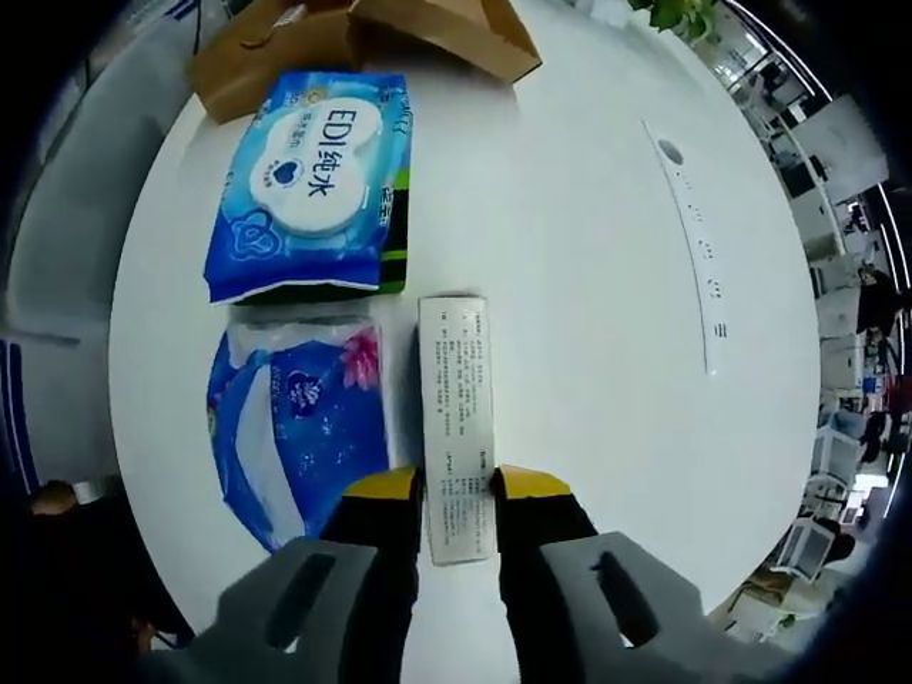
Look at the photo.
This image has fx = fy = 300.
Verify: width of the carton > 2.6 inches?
no
